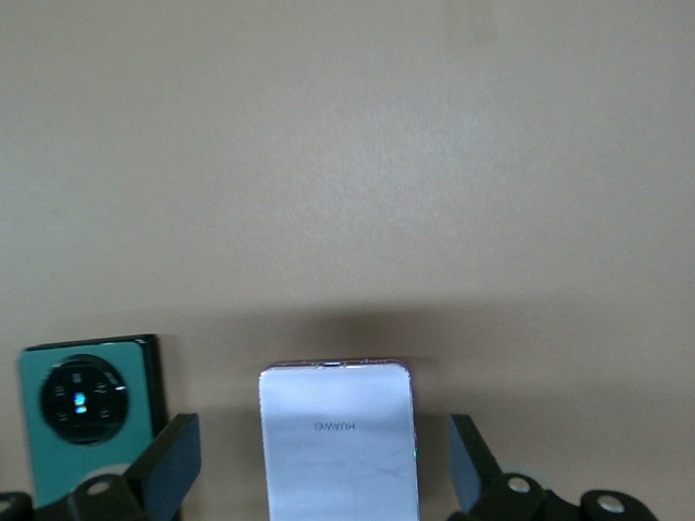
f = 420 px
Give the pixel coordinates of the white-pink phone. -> 337,441
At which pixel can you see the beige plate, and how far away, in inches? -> I can't see the beige plate here.
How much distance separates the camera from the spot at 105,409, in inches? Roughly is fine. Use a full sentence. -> Seen from the camera, the spot at 105,409 lies at a depth of 8 inches.
